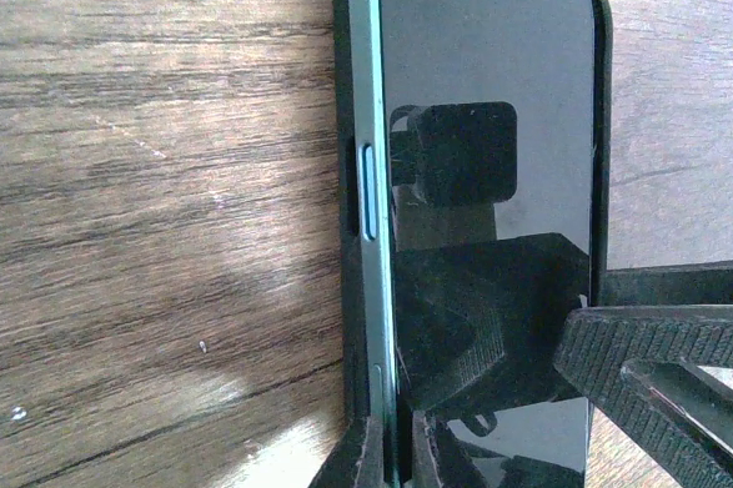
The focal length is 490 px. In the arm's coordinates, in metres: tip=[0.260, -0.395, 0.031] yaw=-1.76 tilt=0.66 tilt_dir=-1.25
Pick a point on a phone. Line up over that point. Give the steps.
Phone: at (471, 66)
Going straight down, the gripper lands at: (397, 445)
Gap right in the image ≈ 0.022 m
Gap up in the image ≈ 0.075 m
Image right, in the arm's axes = (cos(yaw), sin(yaw)) = (cos(-1.76), sin(-1.76)) = (-0.188, -0.982)
Image up, in the arm's axes = (-sin(yaw), cos(yaw)) = (0.982, -0.188)
Move = gap right × image right + gap up × image up = 0.022 × (-0.188, -0.982) + 0.075 × (0.982, -0.188) = (0.070, -0.036) m
Target = tip + move = (0.260, -0.395) + (0.070, -0.036) = (0.330, -0.431) m
Length of the move = √(0.070² + (-0.036)²) = 0.079 m
Lined up before the move (within 0.02 m)? 0.079 ≥ 0.02, so no
